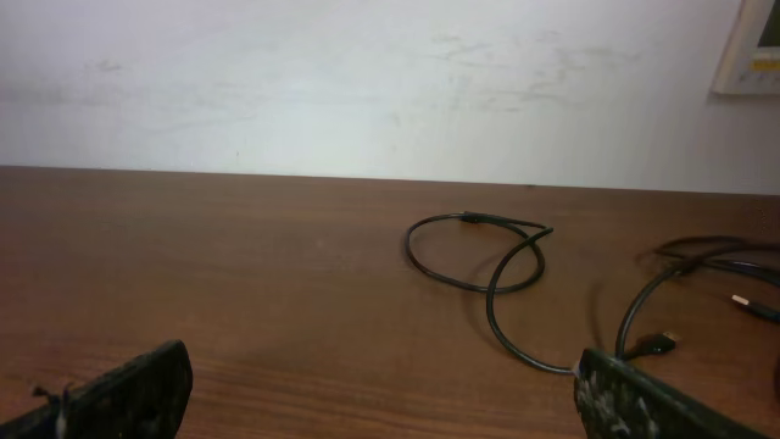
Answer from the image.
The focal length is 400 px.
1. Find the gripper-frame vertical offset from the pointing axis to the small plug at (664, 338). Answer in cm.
down by 15.0 centimeters
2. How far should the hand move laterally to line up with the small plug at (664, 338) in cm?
right by 22.6 centimeters
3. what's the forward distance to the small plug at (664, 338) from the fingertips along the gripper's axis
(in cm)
18.1 centimeters
